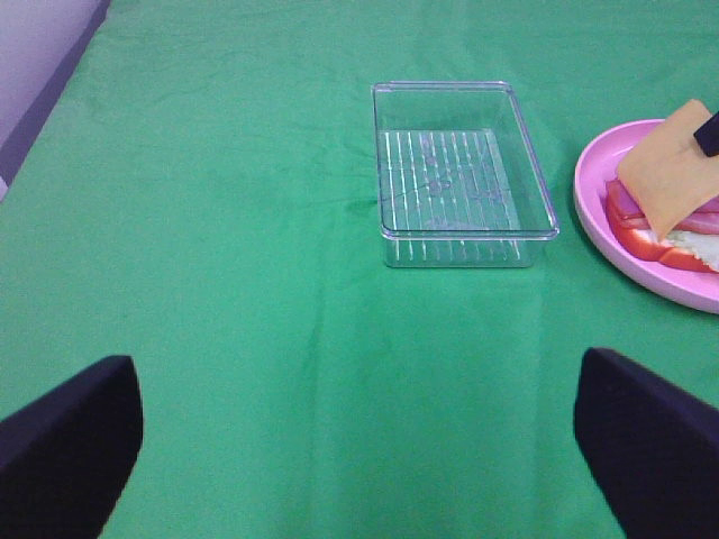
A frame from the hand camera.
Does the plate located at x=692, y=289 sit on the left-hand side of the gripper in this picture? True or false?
false

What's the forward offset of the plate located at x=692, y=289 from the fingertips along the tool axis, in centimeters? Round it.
approx. 26 centimeters

